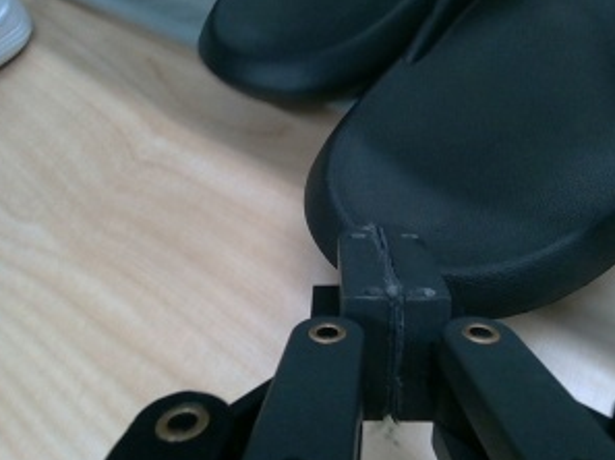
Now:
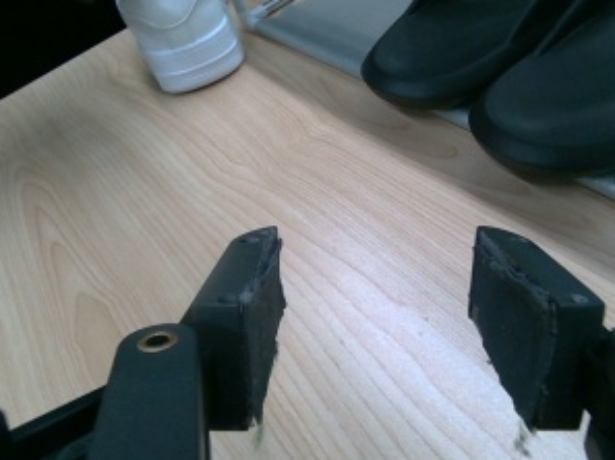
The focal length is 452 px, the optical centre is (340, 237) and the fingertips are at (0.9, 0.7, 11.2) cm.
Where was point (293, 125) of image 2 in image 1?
[110, 142]
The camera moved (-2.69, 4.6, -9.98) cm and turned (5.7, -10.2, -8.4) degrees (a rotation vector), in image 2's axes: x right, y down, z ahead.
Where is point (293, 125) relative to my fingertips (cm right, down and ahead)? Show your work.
In image 1: (110, 142)
Lens distortion: small
With the camera's turn undone = (110, 142) rotated by (-5.7, 10.2, 8.4) degrees = (218, 169)
Shift in x = 218 − 293 = -75 px
Pixels from centre = 218 − 340 = -122 px
Depth = (focal length × move right − pixels from centre × move ahead) / shift = (452 × (-2.69) − (-122) × (-9.98)) / (-75) = (-1215.88 − 1217.56) / (-75) = -2433.44 / (-75) = 32.4 cm
Right of the camera = (x − centre x) × depth / focal length = (293 − 340) × 32.4 / 452 = -3.4 cm
Down from the camera = (y − centre y) × depth / focal length = (125 − 237) × 32.4 / 452 = -8.0 cm
From the fingertips = (right, down, depth) − fingertips = (-3.4, -8.0, 32.4) − (0.9, 0.7, 11.2) = (-4.3, -8.7, 21.2) cm
Between the fingers? no
